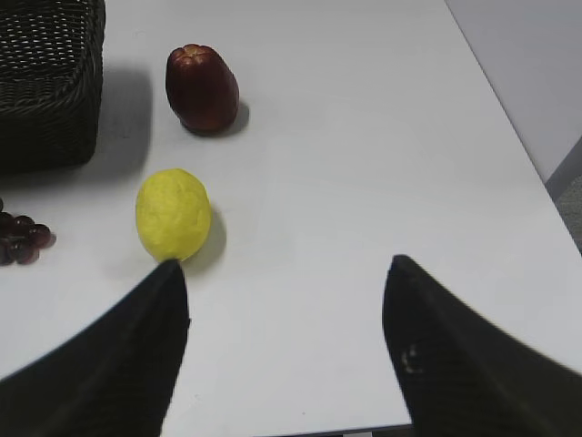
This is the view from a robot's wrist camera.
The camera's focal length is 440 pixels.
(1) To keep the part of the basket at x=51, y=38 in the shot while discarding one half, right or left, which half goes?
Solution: right
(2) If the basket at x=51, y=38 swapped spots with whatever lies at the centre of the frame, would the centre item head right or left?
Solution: left
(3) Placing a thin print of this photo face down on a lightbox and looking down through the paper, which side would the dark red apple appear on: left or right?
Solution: right
